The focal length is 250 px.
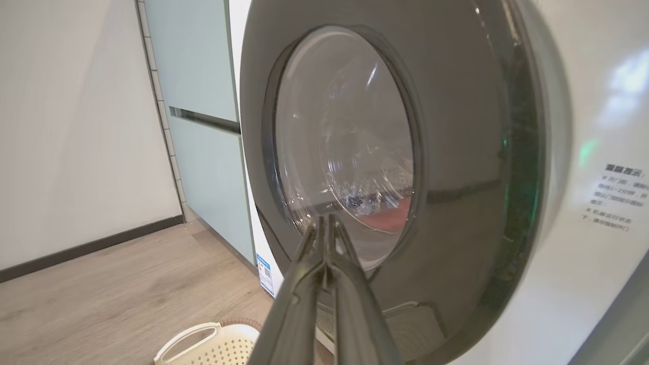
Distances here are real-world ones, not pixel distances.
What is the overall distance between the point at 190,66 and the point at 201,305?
2.159ft

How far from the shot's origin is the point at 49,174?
771 millimetres

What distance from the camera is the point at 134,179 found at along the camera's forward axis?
3.130 feet

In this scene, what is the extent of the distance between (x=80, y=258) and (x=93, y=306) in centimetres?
29.9

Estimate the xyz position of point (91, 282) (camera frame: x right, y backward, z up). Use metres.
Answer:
(-0.728, -0.742, -0.316)

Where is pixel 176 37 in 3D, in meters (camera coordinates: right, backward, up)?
(-0.399, -0.656, 0.390)

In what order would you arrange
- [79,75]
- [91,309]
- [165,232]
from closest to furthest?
[91,309], [79,75], [165,232]

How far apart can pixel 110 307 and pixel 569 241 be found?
0.974m

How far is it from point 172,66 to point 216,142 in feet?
1.001

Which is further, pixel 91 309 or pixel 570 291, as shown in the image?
pixel 91 309

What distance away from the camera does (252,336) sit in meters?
0.486

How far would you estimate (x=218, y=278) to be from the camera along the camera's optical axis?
31.26 inches

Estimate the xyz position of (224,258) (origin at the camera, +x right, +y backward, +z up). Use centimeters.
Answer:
(-35.9, -89.4, -28.2)

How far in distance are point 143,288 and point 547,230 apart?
959 millimetres

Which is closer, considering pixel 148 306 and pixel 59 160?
pixel 148 306

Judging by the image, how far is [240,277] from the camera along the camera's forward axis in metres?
0.803

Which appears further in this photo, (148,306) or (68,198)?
(68,198)

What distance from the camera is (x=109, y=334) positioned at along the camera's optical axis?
23.24 inches

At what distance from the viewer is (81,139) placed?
2.630ft

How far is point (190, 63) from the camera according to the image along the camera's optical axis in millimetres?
637

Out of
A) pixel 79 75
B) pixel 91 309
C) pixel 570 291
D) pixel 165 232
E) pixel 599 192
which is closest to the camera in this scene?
pixel 599 192

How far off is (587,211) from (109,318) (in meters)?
0.959

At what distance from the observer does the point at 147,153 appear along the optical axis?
955mm
